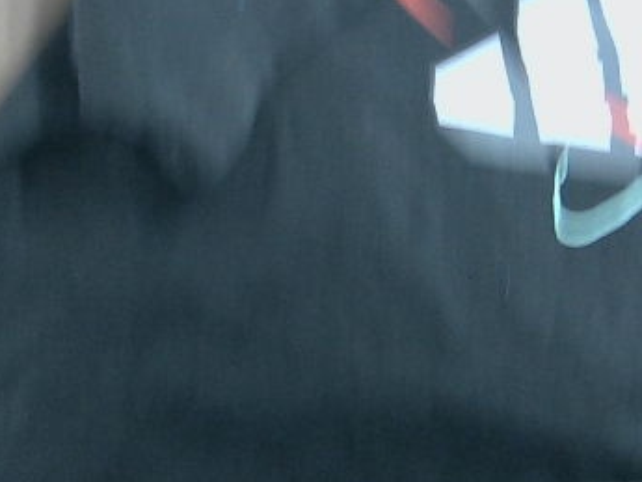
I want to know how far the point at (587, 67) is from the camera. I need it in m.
0.373
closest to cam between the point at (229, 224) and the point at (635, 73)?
point at (229, 224)
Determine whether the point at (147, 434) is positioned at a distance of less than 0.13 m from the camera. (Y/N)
N
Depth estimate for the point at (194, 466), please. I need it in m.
0.315
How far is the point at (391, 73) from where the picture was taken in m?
0.339
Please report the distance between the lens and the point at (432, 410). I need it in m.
0.346
